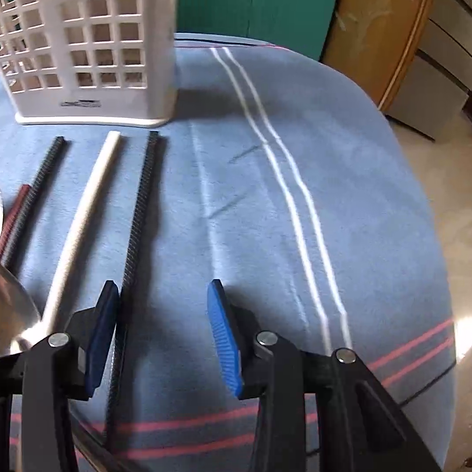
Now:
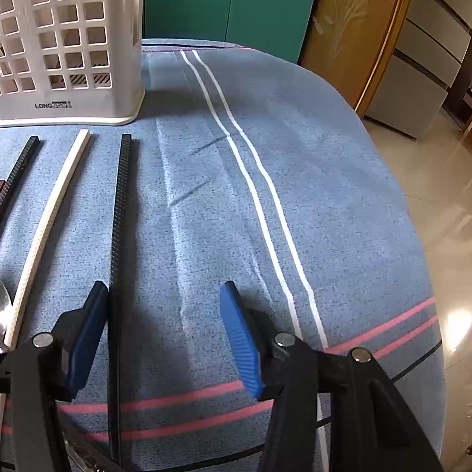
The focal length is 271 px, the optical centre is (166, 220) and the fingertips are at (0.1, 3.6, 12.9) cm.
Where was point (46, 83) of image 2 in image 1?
[73, 80]
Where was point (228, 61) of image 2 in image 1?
[262, 62]
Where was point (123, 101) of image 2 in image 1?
[157, 103]
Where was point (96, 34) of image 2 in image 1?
[129, 30]
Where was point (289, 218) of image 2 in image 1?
[326, 236]
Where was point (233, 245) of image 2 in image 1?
[272, 265]
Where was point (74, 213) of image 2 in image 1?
[107, 224]
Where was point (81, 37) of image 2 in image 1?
[112, 33]
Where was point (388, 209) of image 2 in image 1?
[419, 226]
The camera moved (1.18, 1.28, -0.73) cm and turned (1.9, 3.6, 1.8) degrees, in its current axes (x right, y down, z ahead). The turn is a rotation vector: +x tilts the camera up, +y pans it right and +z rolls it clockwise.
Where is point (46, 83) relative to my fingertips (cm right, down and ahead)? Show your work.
Match in image 1: (73, 80)
Lens distortion: too large to triangulate
Depth ~ 16.9 cm
Right of the camera ~ -8.9 cm
Down from the camera ~ -10.2 cm
Offset = (right, down, depth) - fingertips = (-8.9, -10.2, 16.9) - (0.1, 3.6, 12.9) = (-9.0, -13.8, 4.0) cm
Between the fingers? no
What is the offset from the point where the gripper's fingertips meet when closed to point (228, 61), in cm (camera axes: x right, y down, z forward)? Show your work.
Match in image 1: (262, 62)
Lens distortion: too large to triangulate
Depth ~ 25.7 cm
Right of the camera ~ 6.8 cm
Down from the camera ~ -17.6 cm
Offset = (right, down, depth) - fingertips = (6.8, -17.6, 25.7) - (0.1, 3.6, 12.9) = (6.7, -21.2, 12.8) cm
Between the fingers? no
